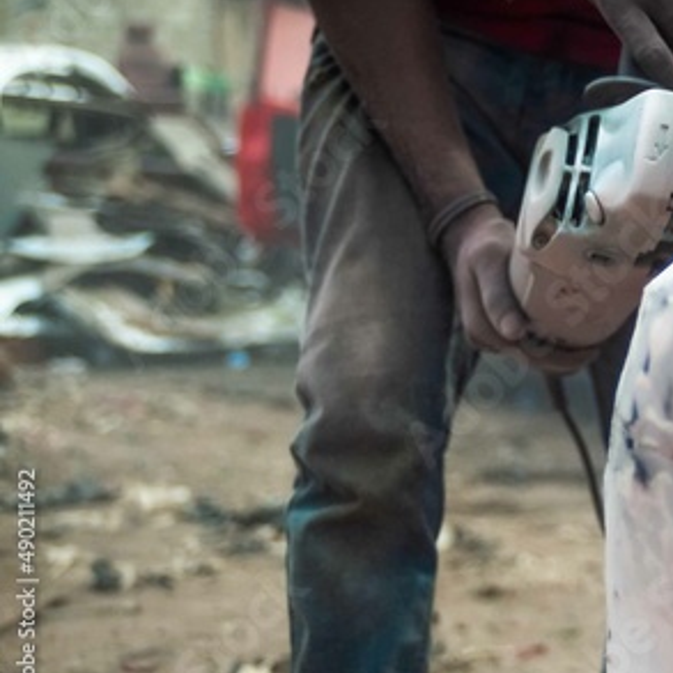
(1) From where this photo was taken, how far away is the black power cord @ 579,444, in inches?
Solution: Approximately 79.5 inches
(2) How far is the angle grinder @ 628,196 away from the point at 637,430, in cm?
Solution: Approximately 33.4 centimeters
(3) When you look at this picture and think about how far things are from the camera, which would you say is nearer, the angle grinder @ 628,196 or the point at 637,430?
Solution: The point at 637,430
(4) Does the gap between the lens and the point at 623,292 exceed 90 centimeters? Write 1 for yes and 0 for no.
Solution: 1
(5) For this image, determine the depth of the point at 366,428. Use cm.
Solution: Approximately 167.2 centimeters
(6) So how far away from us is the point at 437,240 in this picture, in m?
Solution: Approximately 1.738 meters
